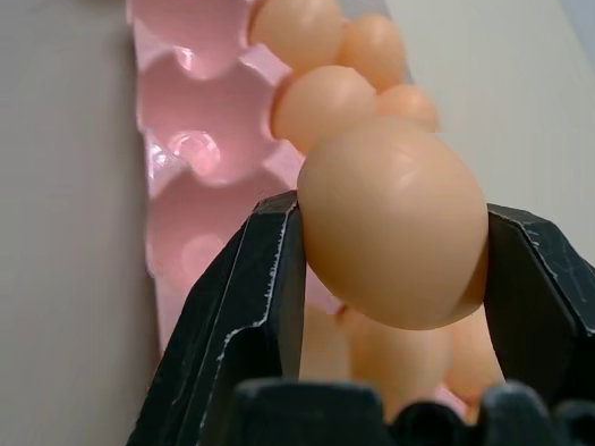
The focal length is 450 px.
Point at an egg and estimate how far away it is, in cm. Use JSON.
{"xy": [393, 207], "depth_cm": 8.0}
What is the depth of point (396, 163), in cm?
8.3
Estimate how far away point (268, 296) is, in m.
0.063
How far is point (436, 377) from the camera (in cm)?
14.0
